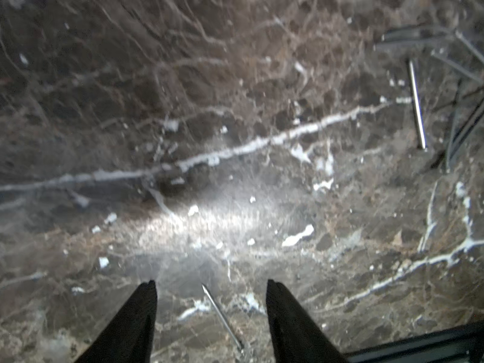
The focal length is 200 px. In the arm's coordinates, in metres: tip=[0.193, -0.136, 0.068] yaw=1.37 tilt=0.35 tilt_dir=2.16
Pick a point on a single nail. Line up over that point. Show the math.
Single nail: pixel (221, 315)
Going straight down, the gripper lands at: (193, 231)
Offset right in the picture ≈ 0.023 m
Offset up in the picture ≈ -0.076 m
Picture right, in the arm's axes = (cos(yaw), sin(yaw)) = (cos(1.37), sin(1.37)) = (0.199, 0.980)
Picture up, in the arm's axes = (-sin(yaw), cos(yaw)) = (-0.980, 0.199)
Move = offset right * picture right + offset up * picture up = 0.023 * (0.199, 0.980) + (-0.076) * (-0.980, 0.199) = (0.079, 0.007) m
Target = tip + move = (0.193, -0.136) + (0.079, 0.007) = (0.272, -0.129) m
Length of the move = sqrt(0.079^2 + 0.007^2) = 0.079 m
Lined up already (within 0.02 m)? 0.079 >= 0.02, so no
